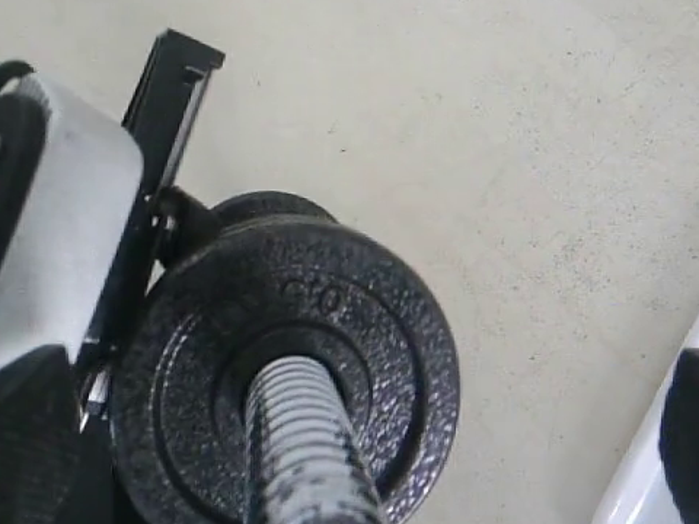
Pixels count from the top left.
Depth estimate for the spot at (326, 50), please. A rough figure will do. About 47 cm.
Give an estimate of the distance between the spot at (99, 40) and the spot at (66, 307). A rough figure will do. About 49 cm.
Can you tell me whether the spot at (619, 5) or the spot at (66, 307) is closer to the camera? The spot at (66, 307).
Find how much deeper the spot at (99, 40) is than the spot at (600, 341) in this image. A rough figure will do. About 21 cm.
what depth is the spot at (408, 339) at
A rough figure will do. About 16 cm.
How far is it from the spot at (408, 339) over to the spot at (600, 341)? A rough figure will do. About 24 cm.
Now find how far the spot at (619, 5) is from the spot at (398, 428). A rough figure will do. About 32 cm.
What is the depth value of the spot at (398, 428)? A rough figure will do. About 16 cm.
